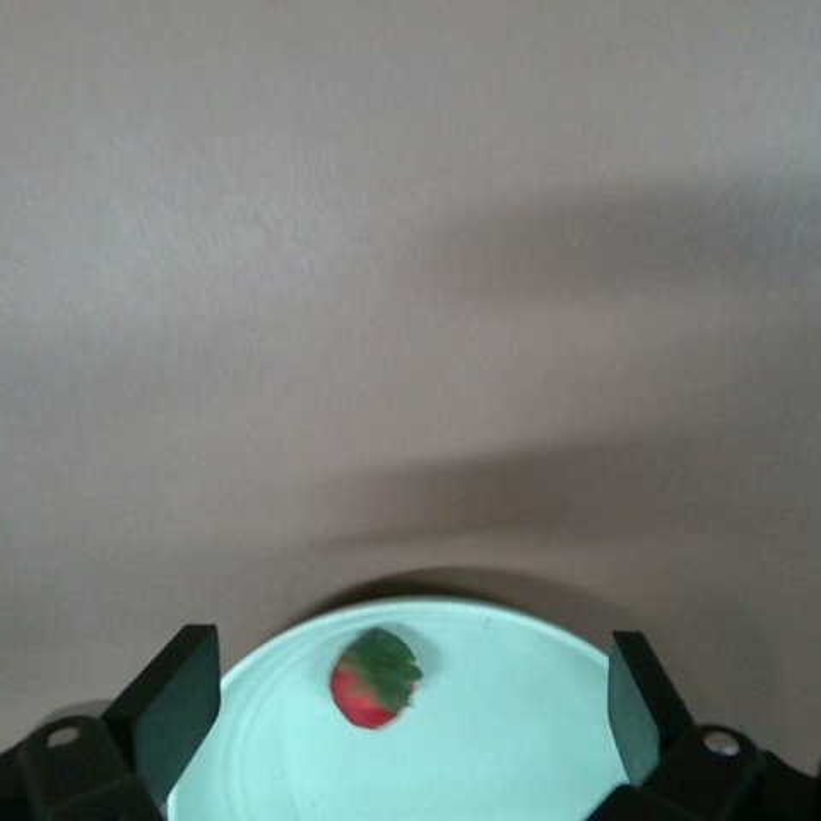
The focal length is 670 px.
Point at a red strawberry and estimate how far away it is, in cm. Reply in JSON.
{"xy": [373, 676], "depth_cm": 23.0}
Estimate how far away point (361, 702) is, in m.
0.23
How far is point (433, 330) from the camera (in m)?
0.23
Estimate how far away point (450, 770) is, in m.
0.27
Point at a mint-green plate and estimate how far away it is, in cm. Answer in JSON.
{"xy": [503, 736], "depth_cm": 26.3}
